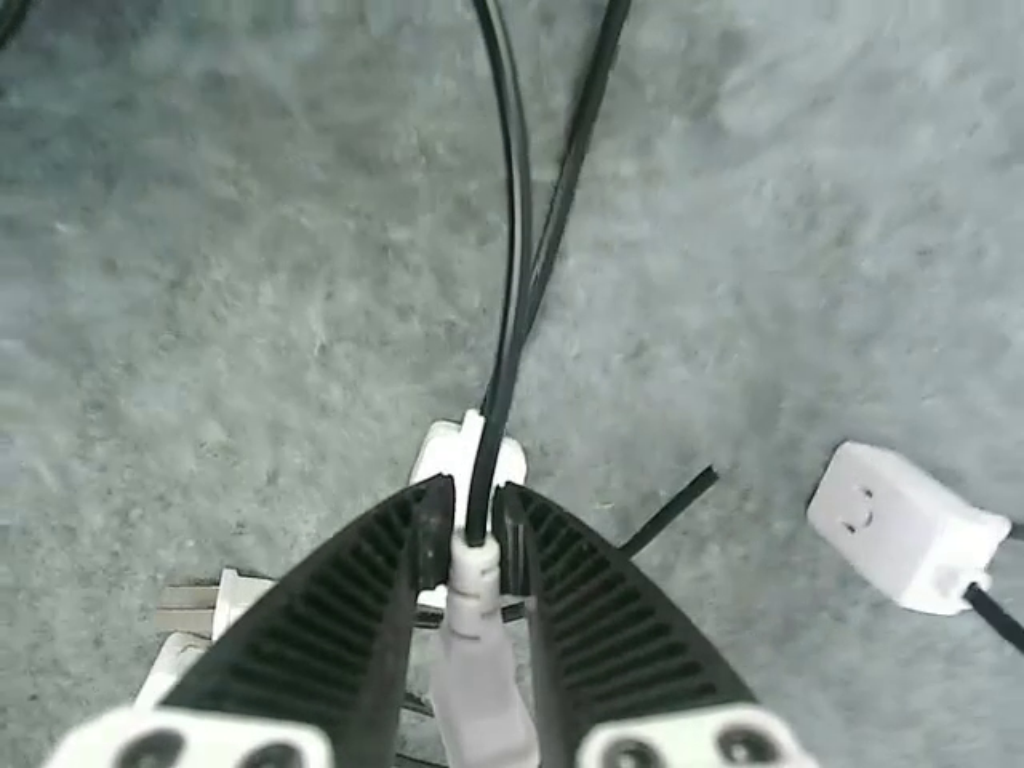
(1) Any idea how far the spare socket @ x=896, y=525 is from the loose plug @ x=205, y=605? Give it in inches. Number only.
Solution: 7.7
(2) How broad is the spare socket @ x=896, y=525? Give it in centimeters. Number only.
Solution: 3.4
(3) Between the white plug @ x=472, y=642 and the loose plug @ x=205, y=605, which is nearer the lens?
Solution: white plug
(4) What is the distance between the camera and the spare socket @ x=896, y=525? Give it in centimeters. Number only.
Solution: 19.5
